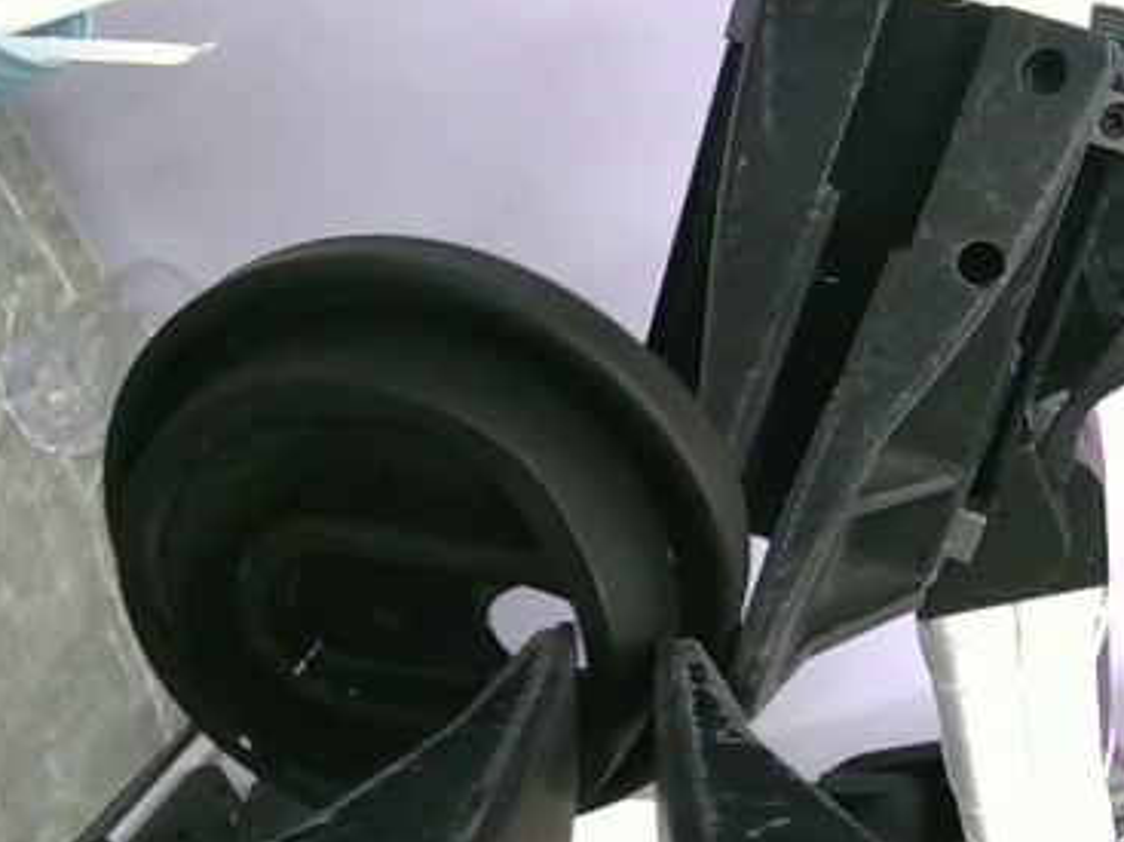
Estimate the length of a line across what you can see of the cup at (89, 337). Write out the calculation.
Physical size ≈ 10.6 cm
Edge pixels: (28, 437), (134, 265)
Size in the image = √((134 - 28)² + (437 - 265)²) = 202 px
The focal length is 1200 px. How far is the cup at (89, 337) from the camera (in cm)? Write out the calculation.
Distance from the camera = focal length × physical size / size in the image = 1200 × 10.6 / 202 = 63.0 cm
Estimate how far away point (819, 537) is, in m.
0.164
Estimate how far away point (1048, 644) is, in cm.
37.3
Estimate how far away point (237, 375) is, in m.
0.129
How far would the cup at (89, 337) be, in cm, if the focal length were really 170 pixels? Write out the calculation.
Distance from the camera = focal length × physical size / size in the image = 170 × 10.6 / 202 = 8.9 cm
